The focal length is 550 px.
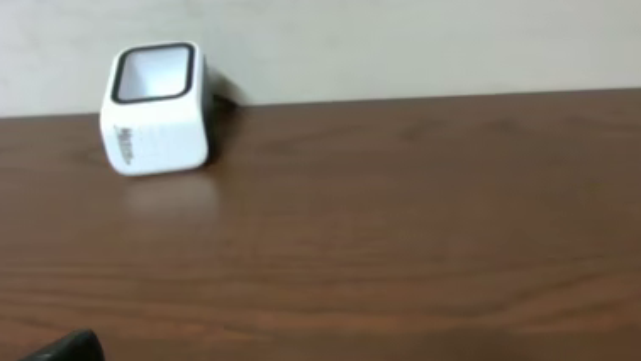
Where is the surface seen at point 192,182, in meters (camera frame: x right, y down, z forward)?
(-0.109, 0.001, 0.493)

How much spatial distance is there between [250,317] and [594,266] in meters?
0.218

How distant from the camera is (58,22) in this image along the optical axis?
0.603 m

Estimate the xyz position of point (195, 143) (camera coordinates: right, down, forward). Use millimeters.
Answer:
(-107, -33, 496)

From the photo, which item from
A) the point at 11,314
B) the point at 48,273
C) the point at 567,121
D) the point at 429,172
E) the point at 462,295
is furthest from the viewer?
the point at 567,121

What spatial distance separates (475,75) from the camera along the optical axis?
0.576m

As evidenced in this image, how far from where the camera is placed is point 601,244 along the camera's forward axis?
1.152 ft

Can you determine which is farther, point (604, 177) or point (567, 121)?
point (567, 121)

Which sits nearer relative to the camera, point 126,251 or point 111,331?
point 111,331

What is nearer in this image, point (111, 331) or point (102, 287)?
point (111, 331)

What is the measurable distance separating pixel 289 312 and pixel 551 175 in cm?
24.1

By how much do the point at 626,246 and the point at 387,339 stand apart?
176 millimetres

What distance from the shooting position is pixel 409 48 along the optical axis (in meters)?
0.570

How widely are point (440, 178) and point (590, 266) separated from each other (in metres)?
0.146

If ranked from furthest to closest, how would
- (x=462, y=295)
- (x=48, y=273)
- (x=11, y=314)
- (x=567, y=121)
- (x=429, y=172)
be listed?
1. (x=567, y=121)
2. (x=429, y=172)
3. (x=48, y=273)
4. (x=11, y=314)
5. (x=462, y=295)

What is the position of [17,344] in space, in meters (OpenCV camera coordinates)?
(-0.179, 0.098, 0.347)

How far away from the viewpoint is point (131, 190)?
490 millimetres

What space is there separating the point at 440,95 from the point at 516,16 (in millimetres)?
113

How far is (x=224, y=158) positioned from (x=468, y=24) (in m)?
0.278

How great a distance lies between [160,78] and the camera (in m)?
0.517

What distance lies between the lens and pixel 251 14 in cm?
57.3

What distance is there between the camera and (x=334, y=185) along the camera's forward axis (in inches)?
18.04

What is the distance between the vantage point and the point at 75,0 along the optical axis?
0.588m
